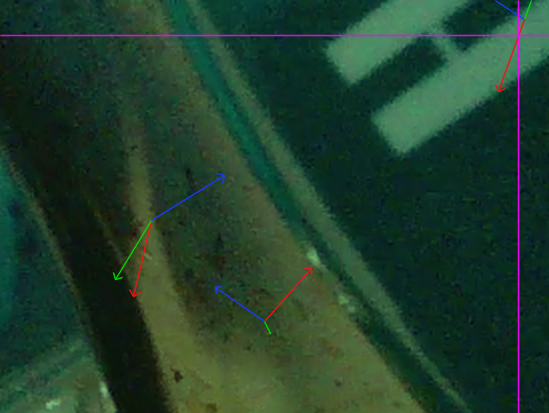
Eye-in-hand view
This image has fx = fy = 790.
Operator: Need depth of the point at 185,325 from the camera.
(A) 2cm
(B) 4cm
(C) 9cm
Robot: C
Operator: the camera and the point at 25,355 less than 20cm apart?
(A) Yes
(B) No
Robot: A
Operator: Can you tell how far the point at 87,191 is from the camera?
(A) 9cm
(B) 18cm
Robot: A
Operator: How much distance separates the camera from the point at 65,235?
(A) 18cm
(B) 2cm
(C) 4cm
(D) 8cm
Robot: D
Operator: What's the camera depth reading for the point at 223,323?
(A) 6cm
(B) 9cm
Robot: B
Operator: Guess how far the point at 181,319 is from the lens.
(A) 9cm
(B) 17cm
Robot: A
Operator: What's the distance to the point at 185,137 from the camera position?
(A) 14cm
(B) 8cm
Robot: B
